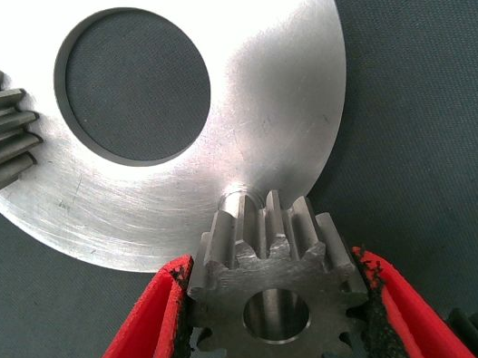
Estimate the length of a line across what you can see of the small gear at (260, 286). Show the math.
Real span ≈ 3.9 cm
Edges: (189, 293), (360, 277)
Span in pixels = √((360 - 189)² + (293 - 277)²) = 172 px
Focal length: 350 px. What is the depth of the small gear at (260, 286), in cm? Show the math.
Depth = focal length × real span / span in pixels = 350 × 3.9 / 172 = 7.9 cm
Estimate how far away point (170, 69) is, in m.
0.12
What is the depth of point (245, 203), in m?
0.09
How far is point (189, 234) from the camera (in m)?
0.13
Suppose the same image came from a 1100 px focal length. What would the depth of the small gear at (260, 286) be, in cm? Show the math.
Depth = focal length × real span / span in pixels = 1100 × 3.9 / 172 = 24.9 cm
